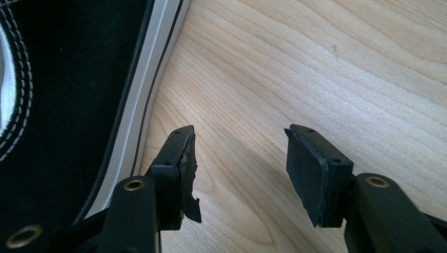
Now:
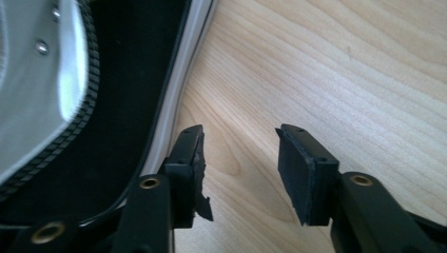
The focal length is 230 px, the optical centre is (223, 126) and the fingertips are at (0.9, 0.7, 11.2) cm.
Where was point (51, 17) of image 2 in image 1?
out of view
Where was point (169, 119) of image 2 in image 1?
[131, 134]
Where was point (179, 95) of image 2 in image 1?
[146, 105]
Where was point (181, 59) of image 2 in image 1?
[145, 65]
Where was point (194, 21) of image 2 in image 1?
[159, 21]
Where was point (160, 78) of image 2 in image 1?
[117, 88]
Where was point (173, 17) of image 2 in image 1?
[131, 18]
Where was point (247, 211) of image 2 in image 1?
[222, 232]
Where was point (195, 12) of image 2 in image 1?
[160, 11]
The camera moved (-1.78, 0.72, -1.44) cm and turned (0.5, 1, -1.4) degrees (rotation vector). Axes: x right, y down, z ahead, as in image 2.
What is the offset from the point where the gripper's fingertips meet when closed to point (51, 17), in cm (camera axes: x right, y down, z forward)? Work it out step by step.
Match in image 1: out of view, so can't triangulate
Depth ≈ 11.7 cm
Right of the camera = (x - centre x) * depth / focal length = (51 - 223) * 11.7 / 230 = -8.7 cm
Down from the camera = (y - centre y) * depth / focal length = (17 - 126) * 11.7 / 230 = -5.5 cm
Offset = (right, down, depth) - fingertips = (-8.7, -5.5, 11.7) - (0.9, 0.7, 11.2) = (-9.6, -6.2, 0.5) cm
If I closed now, would that point be between the fingertips? no
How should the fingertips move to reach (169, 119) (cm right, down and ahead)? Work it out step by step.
Match in image 1: (131, 134)
Lens distortion: small
With the camera's turn undone = (131, 134) rotated by (-0.5, -1, 1.4) degrees = (126, 134)
Shift in x = 126 - 169 = -43 px
Pixels from centre = 126 - 223 = -97 px
Depth = (focal length * move right - pixels from centre * move ahead) / shift = (230 * (-1.78) - (-97) * (-1.44)) / (-43) = (-409.4 - 139.68) / (-43) = -549.08 / (-43) = 12.8 cm
Right of the camera = (x - centre x) * depth / focal length = (169 - 223) * 12.8 / 230 = -3.0 cm
Down from the camera = (y - centre y) * depth / focal length = (119 - 126) * 12.8 / 230 = -0.4 cm
Offset = (right, down, depth) - fingertips = (-3.0, -0.4, 12.8) - (0.9, 0.7, 11.2) = (-3.9, -1.1, 1.6) cm
If I closed now, would that point be between the fingertips? no
